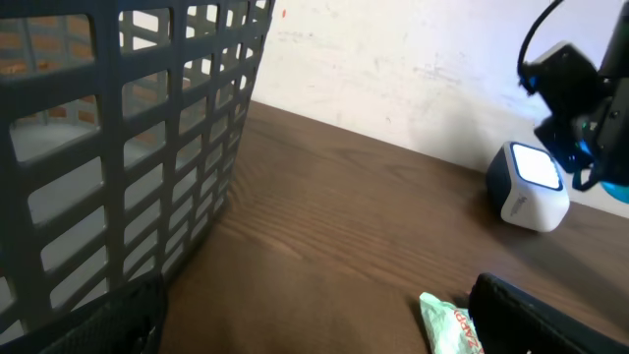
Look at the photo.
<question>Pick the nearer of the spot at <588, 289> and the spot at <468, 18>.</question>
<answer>the spot at <588, 289></answer>
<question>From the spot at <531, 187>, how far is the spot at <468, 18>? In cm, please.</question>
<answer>roughly 27.3 cm</answer>
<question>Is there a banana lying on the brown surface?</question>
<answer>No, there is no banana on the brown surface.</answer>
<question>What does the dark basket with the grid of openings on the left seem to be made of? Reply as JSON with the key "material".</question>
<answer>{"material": "plastic"}</answer>
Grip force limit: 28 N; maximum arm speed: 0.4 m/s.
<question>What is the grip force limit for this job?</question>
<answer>The grip force limit is 28 N.</answer>
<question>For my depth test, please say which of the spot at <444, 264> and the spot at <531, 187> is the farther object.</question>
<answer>the spot at <531, 187></answer>
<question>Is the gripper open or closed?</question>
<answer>The gripper is open.</answer>
